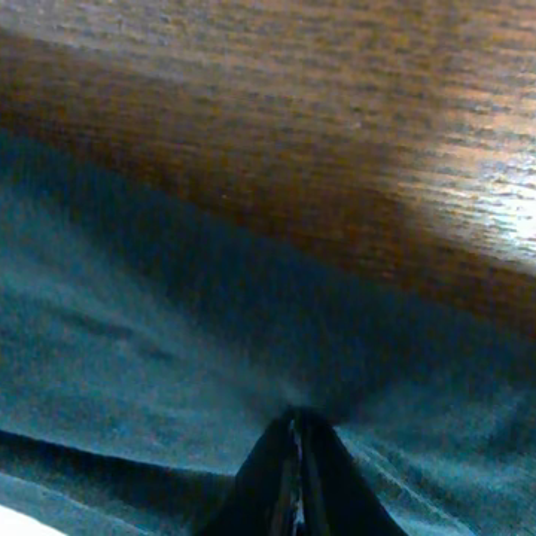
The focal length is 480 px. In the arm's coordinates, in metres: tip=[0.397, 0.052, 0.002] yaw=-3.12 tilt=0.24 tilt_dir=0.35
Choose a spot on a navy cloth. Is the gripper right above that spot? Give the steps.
Navy cloth: pixel (79, 337)
Where the gripper would land: (307, 409)
Error right in the picture ~ -0.048 m
Error up in the picture ~ 0.015 m
Picture right, in the arm's axes = (cos(yaw), sin(yaw)) = (cos(-3.12), sin(-3.12)) = (-1.000, -0.022)
Picture up, in the arm's axes = (-sin(yaw), cos(yaw)) = (0.022, -1.000)
Move = error right * picture right + error up * picture up = -0.048 * (-1.000, -0.022) + 0.015 * (0.022, -1.000) = (0.048, -0.014) m
Goal = tip + move = (0.397, 0.052) + (0.048, -0.014) = (0.445, 0.038) m
Length of the move = sqrt(0.048**2 + (-0.014)**2) = 0.050 m
Lined up (within 0.02 m)? 0.050 >= 0.02, so no
